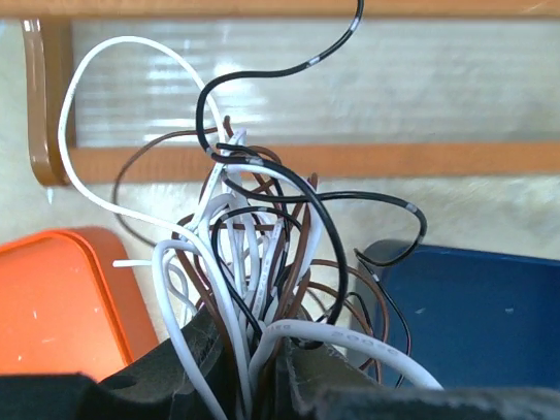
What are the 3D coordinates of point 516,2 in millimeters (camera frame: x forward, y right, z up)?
(140, 74, 65)

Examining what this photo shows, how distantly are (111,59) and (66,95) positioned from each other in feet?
0.125

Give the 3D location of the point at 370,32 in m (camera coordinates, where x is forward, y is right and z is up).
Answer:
(0.295, 0.060, 0.117)

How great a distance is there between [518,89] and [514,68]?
1.4cm

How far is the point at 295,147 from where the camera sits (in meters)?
0.271

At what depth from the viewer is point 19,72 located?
284 millimetres

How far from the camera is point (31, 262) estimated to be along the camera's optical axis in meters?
0.282

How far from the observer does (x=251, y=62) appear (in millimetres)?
291

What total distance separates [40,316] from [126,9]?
22.4 cm

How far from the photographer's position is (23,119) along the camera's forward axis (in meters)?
0.283

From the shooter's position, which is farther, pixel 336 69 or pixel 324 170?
pixel 336 69

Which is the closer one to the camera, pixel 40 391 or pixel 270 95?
pixel 40 391

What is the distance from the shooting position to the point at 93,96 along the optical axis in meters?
0.284

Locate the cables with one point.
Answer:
(260,249)

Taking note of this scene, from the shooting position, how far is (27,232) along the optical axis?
283 millimetres

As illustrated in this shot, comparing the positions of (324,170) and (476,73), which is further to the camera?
(476,73)

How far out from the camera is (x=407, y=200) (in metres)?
0.300

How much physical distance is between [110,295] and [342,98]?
0.615ft
